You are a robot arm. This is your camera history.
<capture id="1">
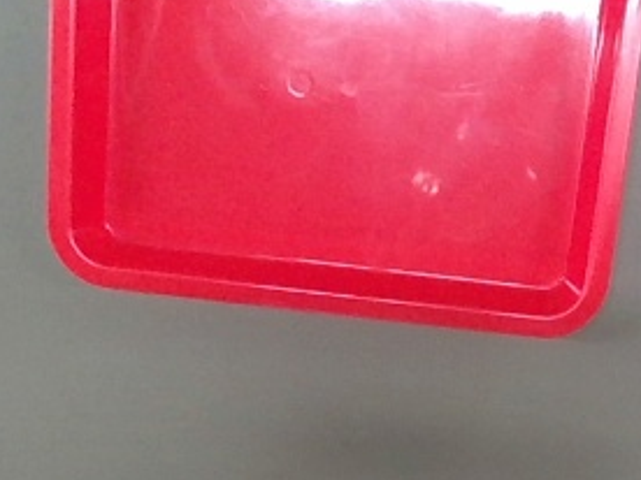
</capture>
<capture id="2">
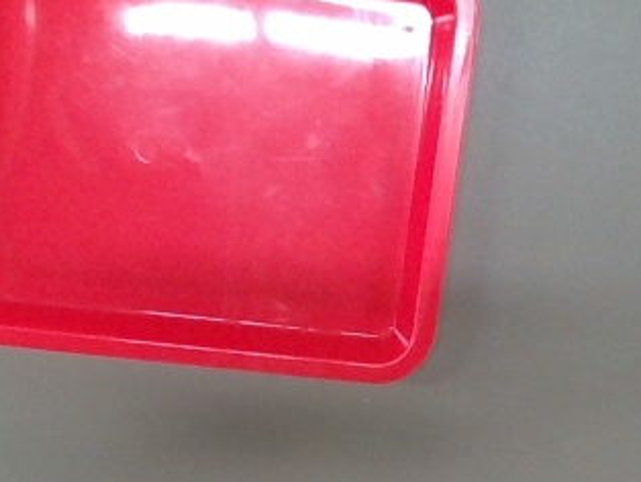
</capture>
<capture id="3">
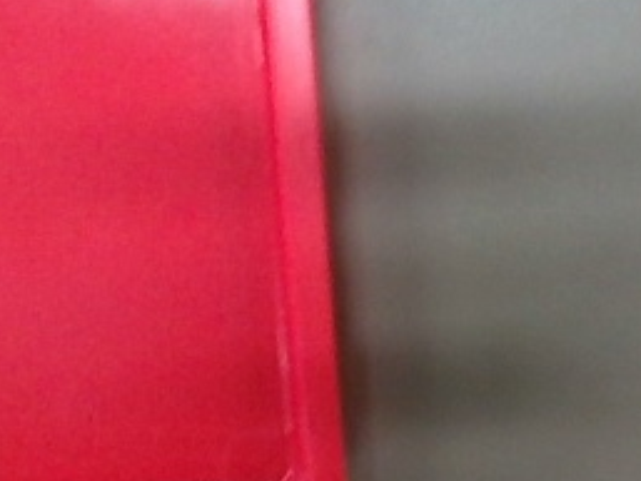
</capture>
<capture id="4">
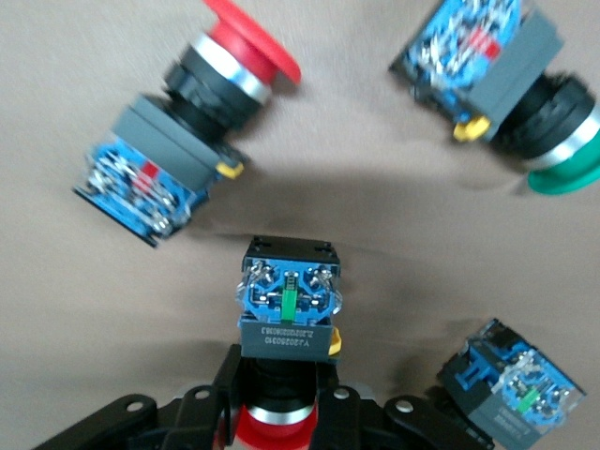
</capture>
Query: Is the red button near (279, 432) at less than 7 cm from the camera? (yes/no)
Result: No.
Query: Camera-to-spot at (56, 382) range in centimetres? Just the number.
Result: 16.3
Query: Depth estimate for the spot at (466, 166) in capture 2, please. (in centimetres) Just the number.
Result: 51.8
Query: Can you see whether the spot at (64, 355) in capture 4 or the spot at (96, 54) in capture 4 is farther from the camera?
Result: spot at (64, 355) in capture 4
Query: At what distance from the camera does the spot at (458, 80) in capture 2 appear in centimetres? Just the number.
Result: 48.6
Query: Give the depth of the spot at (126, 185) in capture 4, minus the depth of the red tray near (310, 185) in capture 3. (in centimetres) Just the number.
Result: -22.3
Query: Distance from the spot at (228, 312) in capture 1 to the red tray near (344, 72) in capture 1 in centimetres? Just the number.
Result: 16.5
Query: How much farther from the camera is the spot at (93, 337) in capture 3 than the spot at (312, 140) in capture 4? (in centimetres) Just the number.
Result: 24.7
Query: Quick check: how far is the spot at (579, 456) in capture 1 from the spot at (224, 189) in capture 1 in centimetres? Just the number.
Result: 28.0
